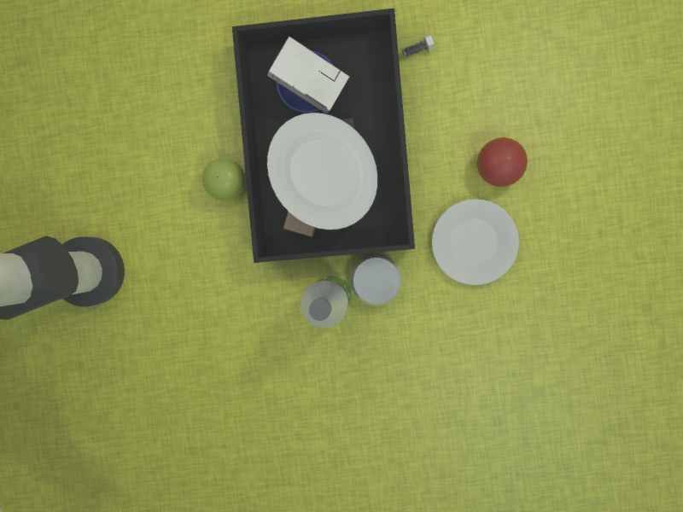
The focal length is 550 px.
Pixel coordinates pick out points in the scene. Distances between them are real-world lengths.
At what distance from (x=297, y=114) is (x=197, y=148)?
0.608 ft

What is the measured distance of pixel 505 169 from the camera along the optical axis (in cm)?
86.9

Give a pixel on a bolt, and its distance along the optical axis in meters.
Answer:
(420, 46), 0.922 meters

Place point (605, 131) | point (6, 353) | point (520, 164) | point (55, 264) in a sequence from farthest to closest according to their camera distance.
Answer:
point (6, 353)
point (605, 131)
point (520, 164)
point (55, 264)

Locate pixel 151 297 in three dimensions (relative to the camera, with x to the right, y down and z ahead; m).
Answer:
(-0.337, 0.073, 0.982)

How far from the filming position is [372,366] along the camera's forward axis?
3.156 feet

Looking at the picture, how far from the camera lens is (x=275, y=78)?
87.3cm

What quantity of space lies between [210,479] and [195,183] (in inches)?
20.71

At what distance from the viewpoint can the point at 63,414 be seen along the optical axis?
0.997m

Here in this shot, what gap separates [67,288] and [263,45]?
510mm

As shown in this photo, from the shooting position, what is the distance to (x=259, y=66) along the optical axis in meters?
0.956

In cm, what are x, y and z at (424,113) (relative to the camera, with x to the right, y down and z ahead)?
(14.2, -24.3, 94.5)

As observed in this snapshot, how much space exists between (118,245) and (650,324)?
3.044ft

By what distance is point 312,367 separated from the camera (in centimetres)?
96.8

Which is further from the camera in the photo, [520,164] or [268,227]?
[268,227]

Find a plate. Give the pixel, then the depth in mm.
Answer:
(475, 241), 942 mm

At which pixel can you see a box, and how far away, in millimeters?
[307, 75], 868 millimeters

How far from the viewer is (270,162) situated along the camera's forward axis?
32.19 inches

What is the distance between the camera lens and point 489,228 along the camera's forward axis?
3.083 feet

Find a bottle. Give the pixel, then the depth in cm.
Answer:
(326, 301), 75.3 cm

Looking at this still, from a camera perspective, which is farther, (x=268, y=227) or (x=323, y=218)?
(x=268, y=227)
